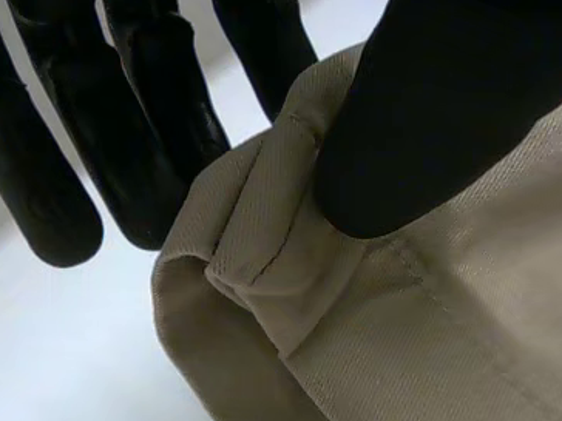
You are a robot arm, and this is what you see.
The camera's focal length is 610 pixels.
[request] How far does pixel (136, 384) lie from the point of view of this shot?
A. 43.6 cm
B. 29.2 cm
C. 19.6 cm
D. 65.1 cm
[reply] B
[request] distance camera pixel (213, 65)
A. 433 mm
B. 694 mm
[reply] B
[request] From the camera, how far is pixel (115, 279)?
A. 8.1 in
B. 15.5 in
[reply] B
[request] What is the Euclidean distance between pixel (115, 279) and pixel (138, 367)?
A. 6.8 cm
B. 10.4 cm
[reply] B
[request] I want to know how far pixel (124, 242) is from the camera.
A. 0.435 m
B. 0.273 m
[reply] A
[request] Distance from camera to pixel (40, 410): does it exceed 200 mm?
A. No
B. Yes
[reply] B
